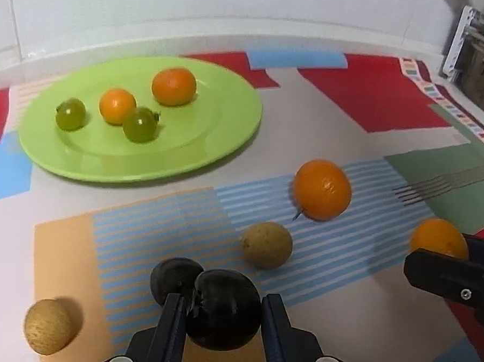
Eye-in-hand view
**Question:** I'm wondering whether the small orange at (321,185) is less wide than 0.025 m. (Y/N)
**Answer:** N

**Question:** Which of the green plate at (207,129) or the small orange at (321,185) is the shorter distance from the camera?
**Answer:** The small orange

